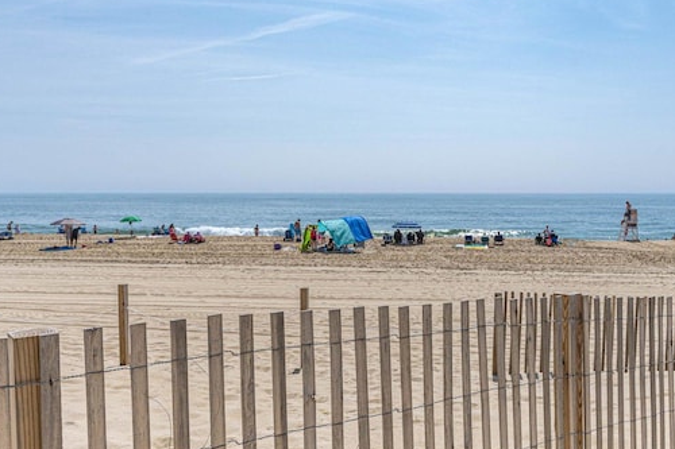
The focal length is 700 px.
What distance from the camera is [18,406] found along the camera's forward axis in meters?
2.49

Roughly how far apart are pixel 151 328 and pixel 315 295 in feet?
17.6

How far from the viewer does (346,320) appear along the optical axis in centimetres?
1181

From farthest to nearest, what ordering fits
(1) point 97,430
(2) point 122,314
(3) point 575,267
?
(3) point 575,267 > (2) point 122,314 > (1) point 97,430

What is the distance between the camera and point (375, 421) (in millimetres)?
6551

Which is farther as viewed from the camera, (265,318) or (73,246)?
(73,246)

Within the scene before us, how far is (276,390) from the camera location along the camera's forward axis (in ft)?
10.8

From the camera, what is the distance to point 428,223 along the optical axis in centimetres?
7781

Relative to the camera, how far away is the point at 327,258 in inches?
1040

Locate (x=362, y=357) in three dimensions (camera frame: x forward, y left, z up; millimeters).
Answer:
(3437, -123, -654)

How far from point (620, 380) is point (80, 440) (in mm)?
4223

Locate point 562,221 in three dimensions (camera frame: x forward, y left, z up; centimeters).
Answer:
(7496, -2423, 28)

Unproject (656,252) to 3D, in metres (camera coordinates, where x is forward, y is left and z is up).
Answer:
(28.75, -13.21, -1.18)

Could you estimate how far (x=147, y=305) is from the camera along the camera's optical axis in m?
14.7

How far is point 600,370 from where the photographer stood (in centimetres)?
454

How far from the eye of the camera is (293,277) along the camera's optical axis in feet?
64.8

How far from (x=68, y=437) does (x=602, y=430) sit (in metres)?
4.16

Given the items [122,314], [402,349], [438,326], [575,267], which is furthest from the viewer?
[575,267]

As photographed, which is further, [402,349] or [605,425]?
[605,425]

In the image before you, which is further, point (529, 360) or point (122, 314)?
point (122, 314)

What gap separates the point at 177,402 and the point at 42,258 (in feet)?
86.9

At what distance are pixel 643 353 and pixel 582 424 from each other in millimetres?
817

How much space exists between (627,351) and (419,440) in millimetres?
2010
